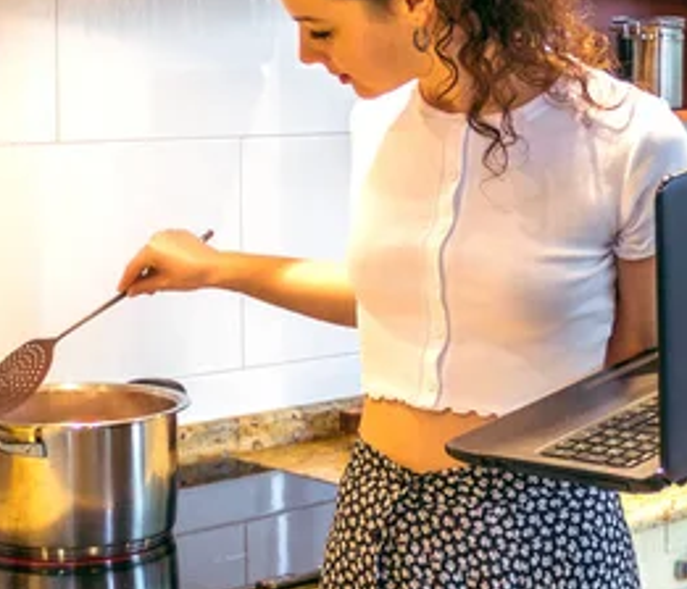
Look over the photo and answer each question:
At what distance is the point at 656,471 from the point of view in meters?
1.36

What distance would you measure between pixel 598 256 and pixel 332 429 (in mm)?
997

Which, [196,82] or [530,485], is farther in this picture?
[196,82]

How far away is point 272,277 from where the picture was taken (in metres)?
2.14

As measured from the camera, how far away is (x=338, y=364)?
2.78 meters

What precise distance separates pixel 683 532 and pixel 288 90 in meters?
0.86

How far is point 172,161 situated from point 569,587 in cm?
97

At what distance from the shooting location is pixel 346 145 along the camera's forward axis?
275 centimetres

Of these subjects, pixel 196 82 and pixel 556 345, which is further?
pixel 196 82

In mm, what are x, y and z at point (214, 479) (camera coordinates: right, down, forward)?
(-179, 257, 2471)

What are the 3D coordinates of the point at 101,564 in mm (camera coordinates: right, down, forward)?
(-279, 310, 2050)

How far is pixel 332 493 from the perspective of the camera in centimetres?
238

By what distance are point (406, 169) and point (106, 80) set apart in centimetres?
69

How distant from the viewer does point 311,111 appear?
106 inches

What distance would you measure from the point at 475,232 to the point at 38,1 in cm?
82

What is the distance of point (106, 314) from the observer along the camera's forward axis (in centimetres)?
246

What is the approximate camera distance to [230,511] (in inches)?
89.8

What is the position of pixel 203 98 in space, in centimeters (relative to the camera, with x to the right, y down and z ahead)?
(-20, -28, 254)

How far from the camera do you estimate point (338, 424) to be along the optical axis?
108 inches

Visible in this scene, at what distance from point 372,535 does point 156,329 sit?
770 millimetres

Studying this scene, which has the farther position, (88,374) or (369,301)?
(88,374)
